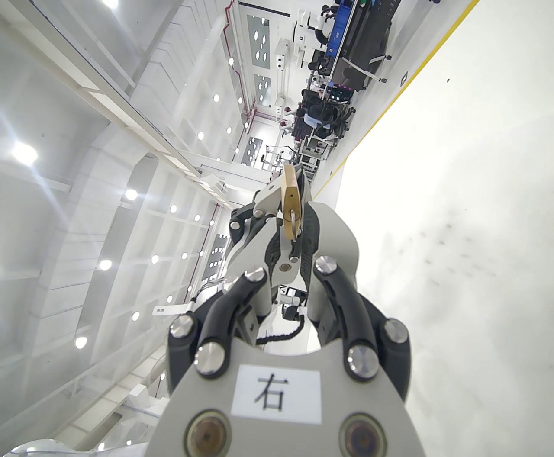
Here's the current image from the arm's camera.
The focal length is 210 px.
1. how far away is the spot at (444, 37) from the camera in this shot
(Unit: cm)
175.1 centimetres
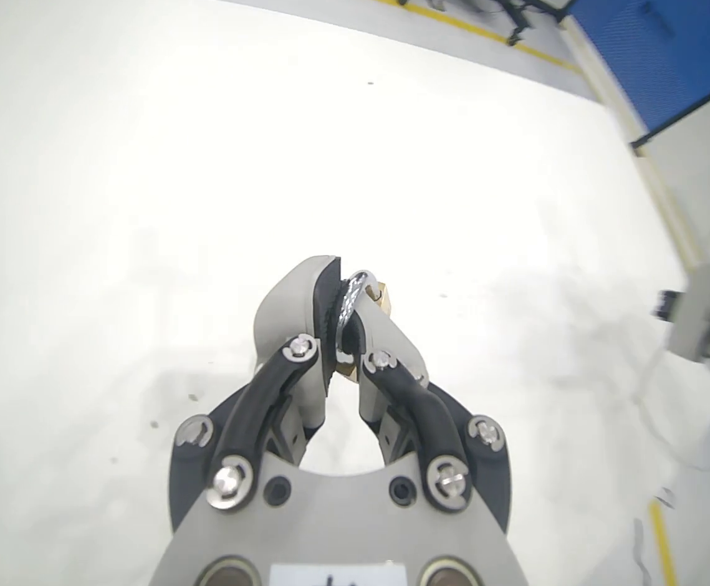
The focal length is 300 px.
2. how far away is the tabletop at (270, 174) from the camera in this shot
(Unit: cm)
22.9 centimetres
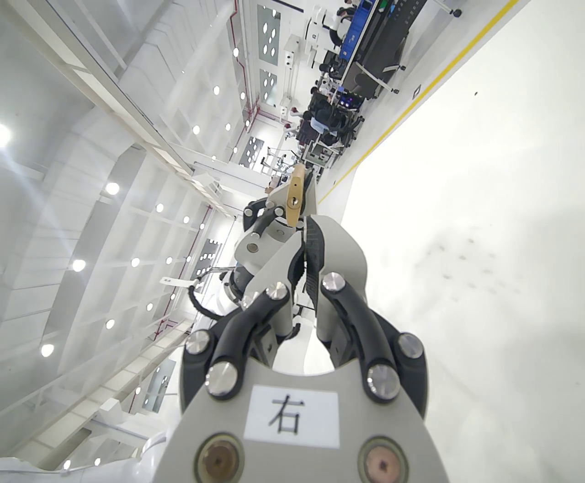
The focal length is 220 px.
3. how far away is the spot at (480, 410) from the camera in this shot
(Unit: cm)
15.5 centimetres
